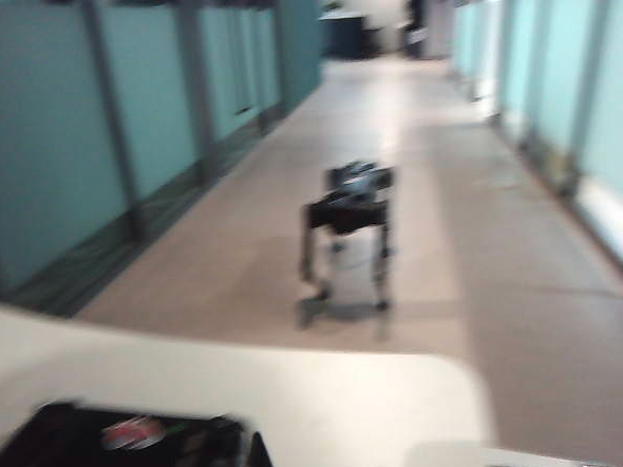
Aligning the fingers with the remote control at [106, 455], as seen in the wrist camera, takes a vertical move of 29.2 cm down.
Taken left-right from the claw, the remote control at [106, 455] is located 15.8 cm to the left.
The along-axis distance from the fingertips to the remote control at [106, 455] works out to 20.2 cm.
